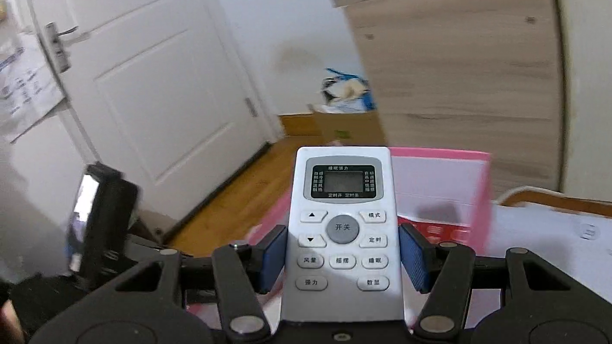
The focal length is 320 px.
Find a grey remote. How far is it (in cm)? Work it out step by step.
Location: (343, 231)
Endpoints: (289, 234), (397, 234)
Size in the image = 397 − 289 = 108 px
Actual size ≈ 4.5 cm
Depth = focal length × actual size / size in the image = 320 × 4.5 / 108 = 13.3 cm
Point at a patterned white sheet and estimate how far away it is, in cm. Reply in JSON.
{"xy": [583, 248], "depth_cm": 27.2}
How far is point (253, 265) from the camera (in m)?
0.098
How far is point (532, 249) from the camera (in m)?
0.305
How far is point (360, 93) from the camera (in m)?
1.113
